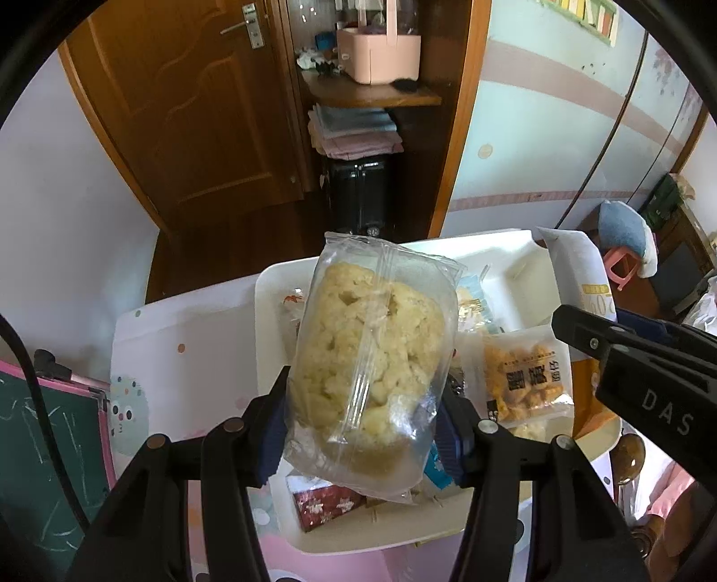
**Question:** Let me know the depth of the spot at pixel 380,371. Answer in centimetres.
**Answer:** Approximately 8.8 centimetres.

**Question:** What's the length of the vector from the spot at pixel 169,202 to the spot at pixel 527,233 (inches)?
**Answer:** I'd say 58.2 inches.

